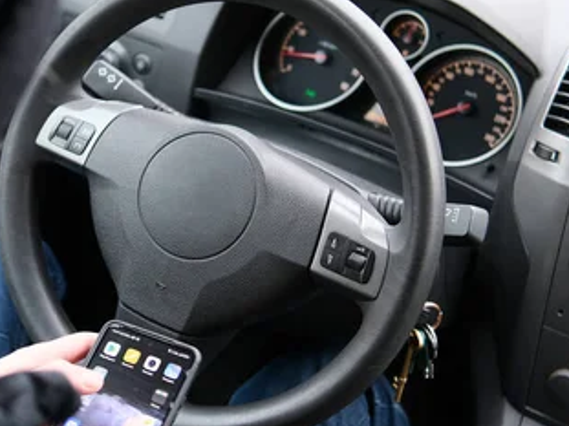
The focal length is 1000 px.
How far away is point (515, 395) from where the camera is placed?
1.37 meters

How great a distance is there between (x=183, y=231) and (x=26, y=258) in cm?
20

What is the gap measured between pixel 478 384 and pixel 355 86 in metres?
0.47

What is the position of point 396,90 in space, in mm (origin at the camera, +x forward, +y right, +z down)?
(955, 106, -117)

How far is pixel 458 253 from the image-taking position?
1327 millimetres

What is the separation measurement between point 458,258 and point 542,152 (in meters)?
0.19

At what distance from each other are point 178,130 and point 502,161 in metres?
0.50

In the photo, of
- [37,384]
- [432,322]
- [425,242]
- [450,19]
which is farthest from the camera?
[450,19]

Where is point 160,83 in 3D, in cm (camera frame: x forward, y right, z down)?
(158, -20, -21)

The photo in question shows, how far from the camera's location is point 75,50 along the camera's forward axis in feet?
3.68

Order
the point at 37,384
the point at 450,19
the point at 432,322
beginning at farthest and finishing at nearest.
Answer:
the point at 450,19
the point at 432,322
the point at 37,384

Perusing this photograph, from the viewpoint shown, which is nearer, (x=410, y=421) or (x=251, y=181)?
(x=251, y=181)

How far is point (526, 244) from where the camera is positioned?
1.25m

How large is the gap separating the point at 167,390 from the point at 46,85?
0.40 m

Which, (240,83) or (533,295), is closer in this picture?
(533,295)

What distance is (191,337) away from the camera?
107 centimetres

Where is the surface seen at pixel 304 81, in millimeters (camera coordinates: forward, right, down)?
(1547, 31, -204)

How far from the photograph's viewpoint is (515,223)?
127 centimetres

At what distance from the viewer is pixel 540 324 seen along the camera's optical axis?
1281mm

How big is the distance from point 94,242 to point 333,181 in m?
0.57

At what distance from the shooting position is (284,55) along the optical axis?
1.57 m

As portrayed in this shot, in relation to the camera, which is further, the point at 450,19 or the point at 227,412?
the point at 450,19

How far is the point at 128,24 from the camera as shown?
3.59 feet
